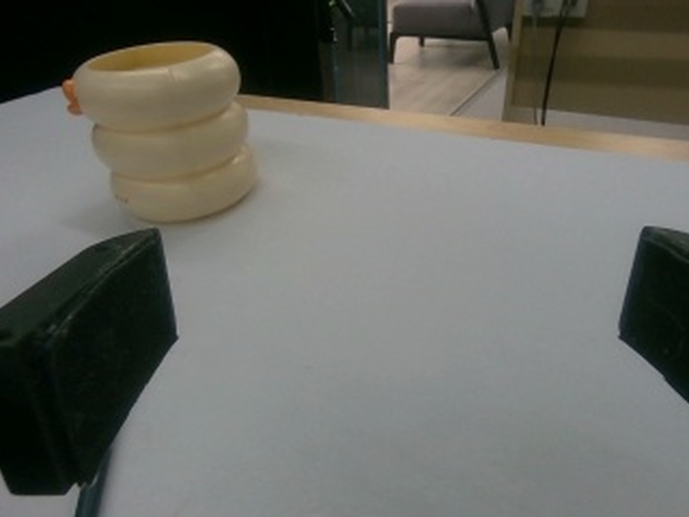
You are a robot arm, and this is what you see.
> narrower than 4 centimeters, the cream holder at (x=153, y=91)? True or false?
false
